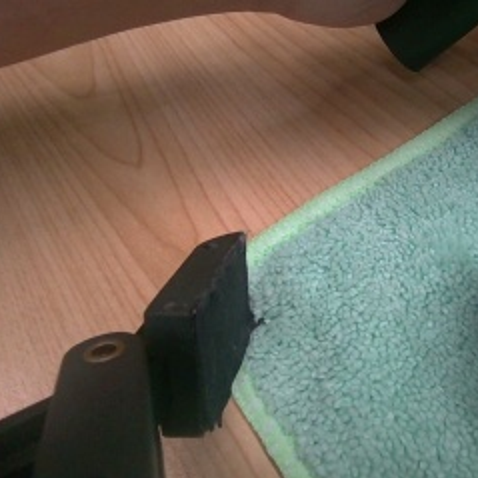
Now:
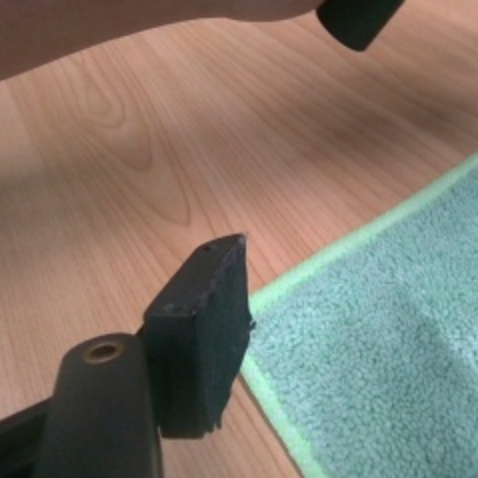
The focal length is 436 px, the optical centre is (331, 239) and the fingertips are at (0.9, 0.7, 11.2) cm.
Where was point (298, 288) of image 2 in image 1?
[278, 250]
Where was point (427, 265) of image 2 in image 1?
[435, 219]
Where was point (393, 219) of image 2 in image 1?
[393, 164]
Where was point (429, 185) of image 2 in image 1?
[435, 125]
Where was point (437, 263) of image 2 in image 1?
[447, 217]
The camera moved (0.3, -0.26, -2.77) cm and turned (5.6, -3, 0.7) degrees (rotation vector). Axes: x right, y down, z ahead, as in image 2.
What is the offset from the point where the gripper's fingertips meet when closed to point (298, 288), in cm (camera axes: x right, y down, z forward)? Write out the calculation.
In image 1: (278, 250)
Lens distortion: small
Corrected for the turn = (278, 250) rotated by (-5.6, 3, -0.7) degrees = (301, 293)
Parallax in y = 293 − 288 = 5 px, too small to triangulate
Estimated depth ≈ 14.5 cm
Right of the camera = (x − centre x) × depth ÷ focal length = (298 − 331) × 14.5 ÷ 436 = -1.1 cm
Down from the camera = (y − centre y) × depth ÷ focal length = (288 − 239) × 14.5 ÷ 436 = 1.6 cm
From the fingertips = (right, down, depth) − fingertips = (-1.1, 1.6, 14.5) − (0.9, 0.7, 11.2) = (-2.0, 0.9, 3.3) cm
Would the fingertips close on that exact spot? no
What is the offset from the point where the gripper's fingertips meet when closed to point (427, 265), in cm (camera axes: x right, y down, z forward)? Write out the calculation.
In image 1: (435, 219)
Lens distortion: small
Corrected for the turn = (435, 219) rotated by (-5.6, 3, -0.7) degrees = (459, 260)
Parallax in x = 459 − 427 = 32 px
Pixels from centre = 459 − 331 = 128 px
Depth = (focal length × move right − pixels from centre × move ahead) ÷ parallax = (436 × 0.3 − 128 × (-2.77)) ÷ 32 = (130.8 − (-354.56)) ÷ 32 = 485.36 ÷ 32 = 15.2 cm
Right of the camera = (x − centre x) × depth ÷ focal length = (427 − 331) × 15.2 ÷ 436 = 3.3 cm
Down from the camera = (y − centre y) × depth ÷ focal length = (265 − 239) × 15.2 ÷ 436 = 0.9 cm
From the fingertips = (right, down, depth) − fingertips = (3.3, 0.9, 15.2) − (0.9, 0.7, 11.2) = (2.4, 0.2, 4.0) cm
Would the fingertips close on that exact spot? no
